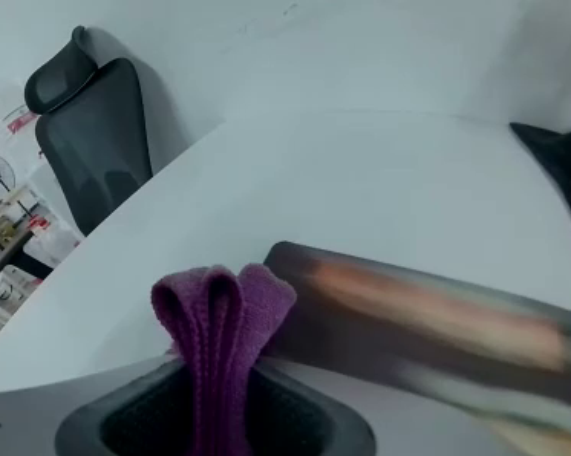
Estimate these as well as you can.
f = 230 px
[request] Between the surface at (291, 65) and the cloth at pixel (215, 352), which is nearer the lens?
[reply] cloth at pixel (215, 352)
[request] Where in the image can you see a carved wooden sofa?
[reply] Carved wooden sofa not found.
[request] how far away is the surface at (109, 210) from the camera in this shot
(in m) Digits only.
[reply] 0.623
[request] What depth would a depth sensor at the camera report for the surface at (80, 270) in m? Digits only.
[reply] 0.206
